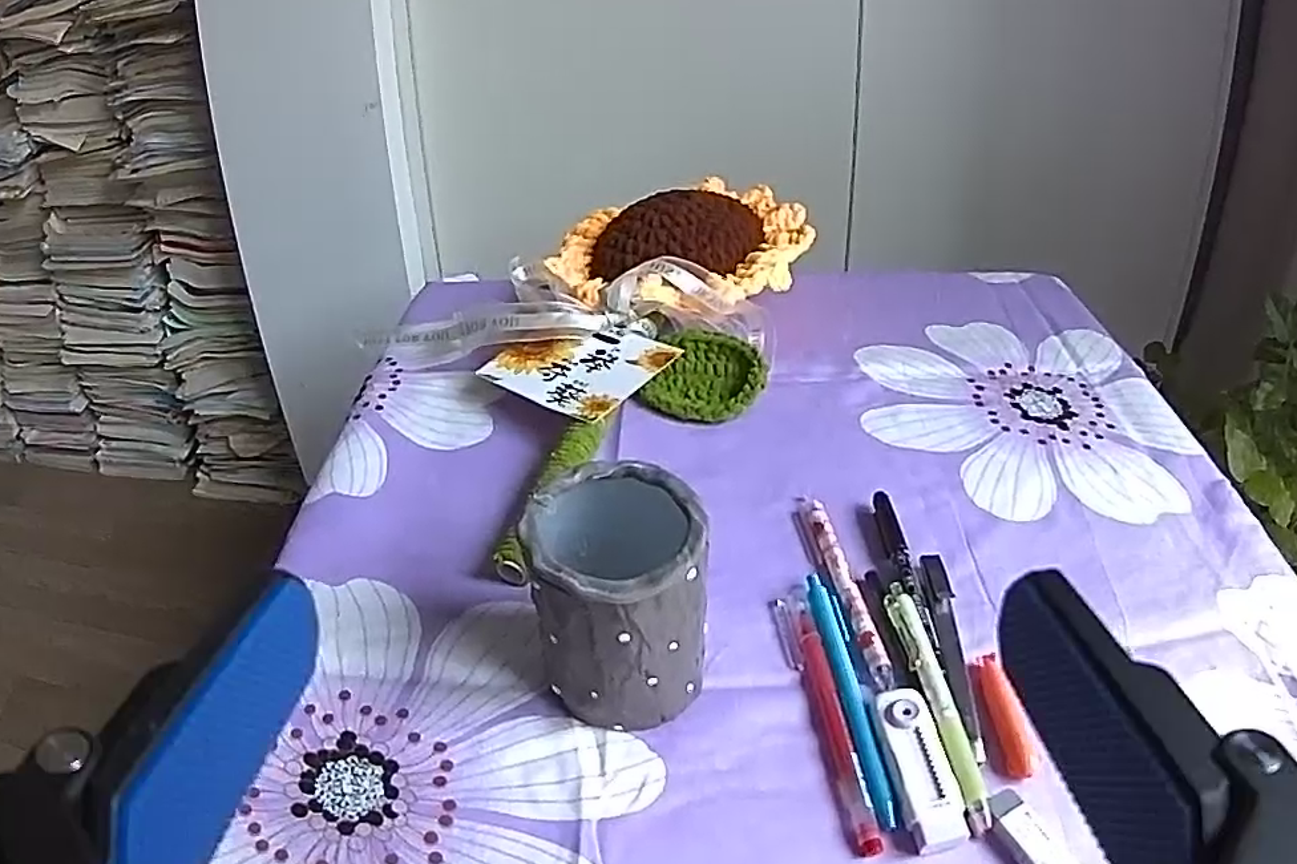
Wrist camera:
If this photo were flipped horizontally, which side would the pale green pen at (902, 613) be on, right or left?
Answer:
left
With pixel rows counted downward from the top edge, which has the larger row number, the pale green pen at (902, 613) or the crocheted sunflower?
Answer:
the pale green pen
